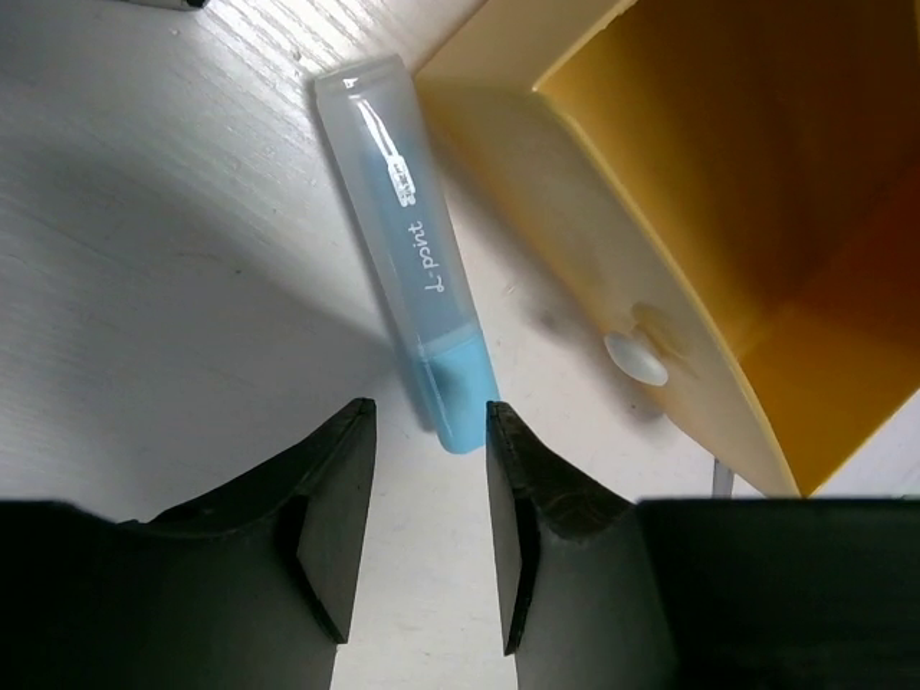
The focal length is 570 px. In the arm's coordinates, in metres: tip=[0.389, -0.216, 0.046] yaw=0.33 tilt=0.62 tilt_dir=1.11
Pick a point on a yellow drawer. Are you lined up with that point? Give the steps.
Yellow drawer: at (705, 161)
Going straight down, the gripper lands at: (382, 359)
Offset right in the image ~ 0.117 m
Offset up in the image ~ 0.054 m
Image right, in the arm's axes = (cos(yaw), sin(yaw)) = (cos(0.33), sin(0.33)) = (0.946, 0.324)
Image up, in the arm's axes = (-sin(yaw), cos(yaw)) = (-0.324, 0.946)
Move = offset right * image right + offset up * image up = 0.117 * (0.946, 0.324) + 0.054 * (-0.324, 0.946) = (0.093, 0.089) m
Goal = tip + move = (0.389, -0.216) + (0.093, 0.089) = (0.482, -0.127) m
Length of the move = sqrt(0.093**2 + 0.089**2) = 0.129 m
Lined up (within 0.02 m)? 0.129 >= 0.02, so no
